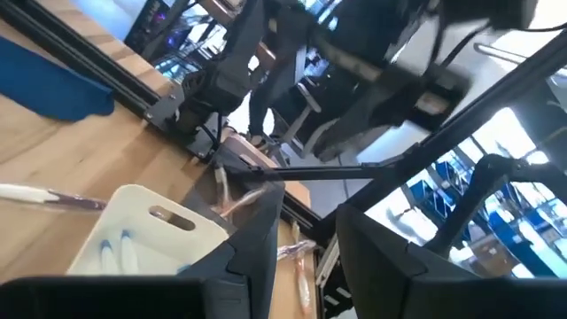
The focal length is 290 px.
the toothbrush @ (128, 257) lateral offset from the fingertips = 18.0 cm left
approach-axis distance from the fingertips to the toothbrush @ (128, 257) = 15.8 cm
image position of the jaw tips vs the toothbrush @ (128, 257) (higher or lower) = higher
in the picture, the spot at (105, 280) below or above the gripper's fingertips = below
